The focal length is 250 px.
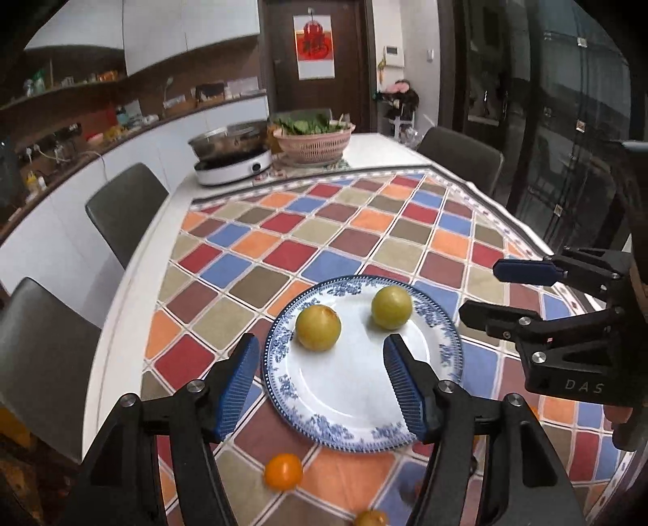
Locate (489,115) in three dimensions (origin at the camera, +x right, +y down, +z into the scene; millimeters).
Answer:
(1783, -1704, 1783)

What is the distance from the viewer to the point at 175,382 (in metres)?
0.24

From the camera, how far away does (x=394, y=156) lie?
75.8 cm

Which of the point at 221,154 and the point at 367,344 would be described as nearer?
the point at 367,344

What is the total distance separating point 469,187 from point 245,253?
59.0 cm

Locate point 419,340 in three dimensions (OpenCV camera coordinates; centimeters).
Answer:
(11.2, 7.4, 26.3)

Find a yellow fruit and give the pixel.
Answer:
[371, 518]

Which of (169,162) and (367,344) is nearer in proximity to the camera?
(367,344)

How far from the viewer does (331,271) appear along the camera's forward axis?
1.182 ft

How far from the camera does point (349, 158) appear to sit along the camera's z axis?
73.8cm

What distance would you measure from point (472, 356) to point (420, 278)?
0.451 feet

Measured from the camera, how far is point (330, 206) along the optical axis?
19.73 inches

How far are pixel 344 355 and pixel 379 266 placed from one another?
0.507 feet

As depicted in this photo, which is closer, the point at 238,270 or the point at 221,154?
the point at 238,270

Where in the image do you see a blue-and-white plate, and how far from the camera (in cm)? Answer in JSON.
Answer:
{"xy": [344, 409], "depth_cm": 21.4}

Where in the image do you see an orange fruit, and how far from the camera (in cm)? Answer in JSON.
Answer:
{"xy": [284, 471], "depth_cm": 15.5}

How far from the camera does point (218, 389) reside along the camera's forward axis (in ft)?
0.25

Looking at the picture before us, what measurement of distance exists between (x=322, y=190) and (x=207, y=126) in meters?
1.47

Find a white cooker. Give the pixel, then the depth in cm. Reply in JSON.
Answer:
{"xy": [232, 161], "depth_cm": 62.2}

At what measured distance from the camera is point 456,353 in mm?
233

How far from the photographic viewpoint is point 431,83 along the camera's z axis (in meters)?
1.37
